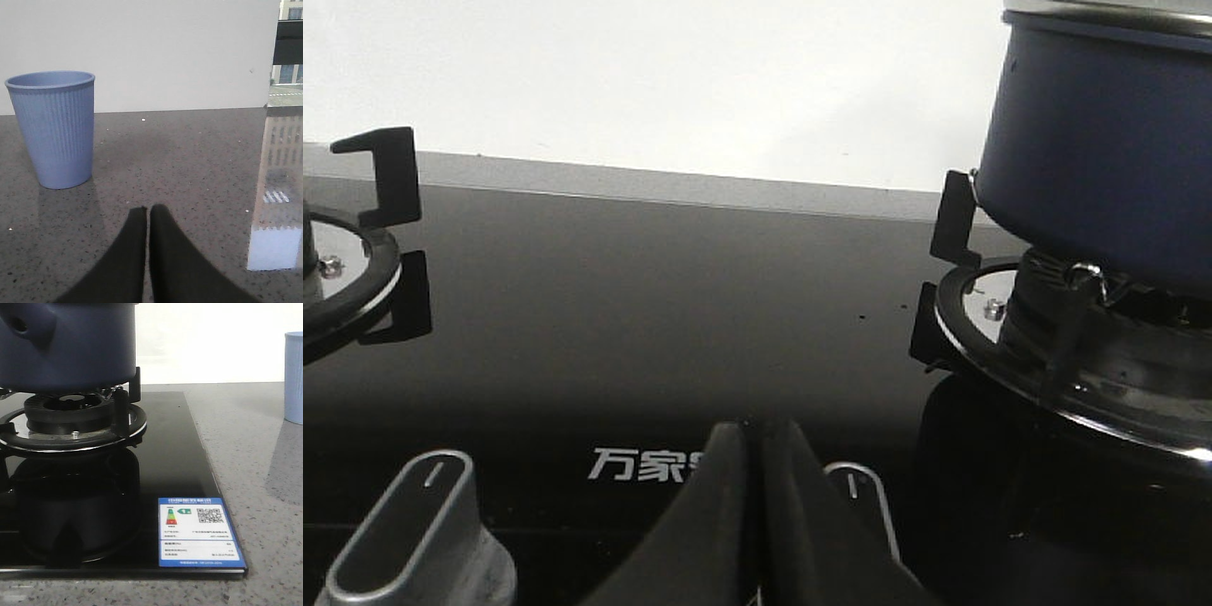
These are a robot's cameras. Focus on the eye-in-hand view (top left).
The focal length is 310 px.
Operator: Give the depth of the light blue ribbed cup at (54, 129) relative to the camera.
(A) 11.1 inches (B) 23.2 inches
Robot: A
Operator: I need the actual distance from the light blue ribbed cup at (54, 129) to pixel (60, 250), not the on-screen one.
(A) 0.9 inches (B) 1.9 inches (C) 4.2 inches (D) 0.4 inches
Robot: C
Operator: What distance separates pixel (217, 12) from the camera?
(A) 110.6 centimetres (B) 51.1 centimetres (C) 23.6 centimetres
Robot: B
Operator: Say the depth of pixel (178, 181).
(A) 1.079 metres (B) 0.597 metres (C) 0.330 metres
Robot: C
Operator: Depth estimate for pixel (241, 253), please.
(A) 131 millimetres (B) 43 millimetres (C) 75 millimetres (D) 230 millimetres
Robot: D
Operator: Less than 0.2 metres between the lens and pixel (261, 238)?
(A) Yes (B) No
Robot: B
